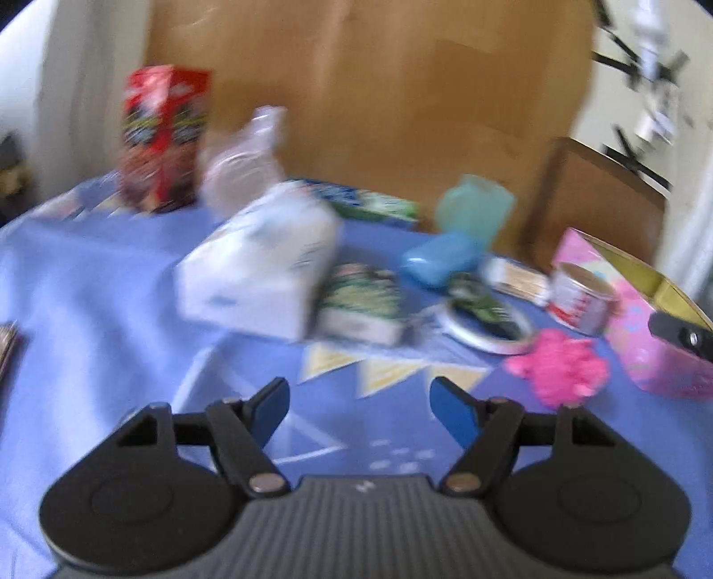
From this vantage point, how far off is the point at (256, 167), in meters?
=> Somewhere near 0.348 meters.
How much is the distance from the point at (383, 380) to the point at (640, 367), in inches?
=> Around 11.4 inches.
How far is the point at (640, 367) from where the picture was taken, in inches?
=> 10.3 inches.
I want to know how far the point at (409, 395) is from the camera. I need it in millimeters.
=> It's about 207 millimeters away.
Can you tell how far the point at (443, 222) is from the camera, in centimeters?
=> The point at (443, 222) sits about 46.2 centimeters away.
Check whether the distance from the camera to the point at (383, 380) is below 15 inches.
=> yes
